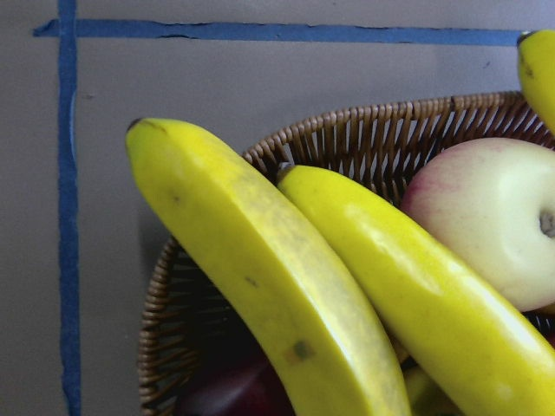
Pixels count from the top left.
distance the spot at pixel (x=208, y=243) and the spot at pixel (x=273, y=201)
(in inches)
1.1 inches
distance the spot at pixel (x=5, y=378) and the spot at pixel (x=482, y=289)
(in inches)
9.1 inches
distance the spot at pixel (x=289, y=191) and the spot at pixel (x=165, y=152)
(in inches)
2.1 inches
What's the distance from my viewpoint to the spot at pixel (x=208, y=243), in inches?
5.4 inches
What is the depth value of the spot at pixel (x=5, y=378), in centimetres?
20.5 centimetres
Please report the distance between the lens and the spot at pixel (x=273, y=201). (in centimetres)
14.3 centimetres
